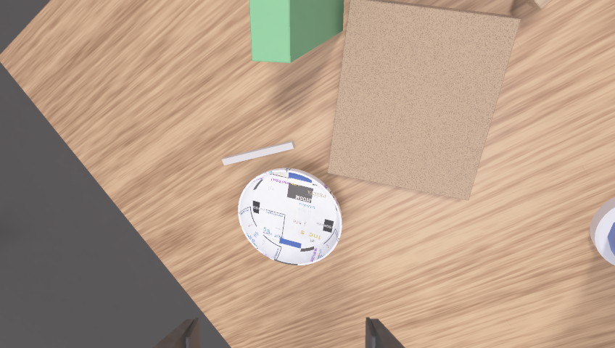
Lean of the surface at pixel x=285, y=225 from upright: 90°
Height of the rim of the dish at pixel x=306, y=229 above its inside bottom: 2.3 centimeters
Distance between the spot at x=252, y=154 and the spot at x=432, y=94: 23.4 centimeters
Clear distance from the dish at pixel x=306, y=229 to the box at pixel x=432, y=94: 2.2 centimeters
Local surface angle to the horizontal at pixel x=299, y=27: 90°
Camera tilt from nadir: 28°
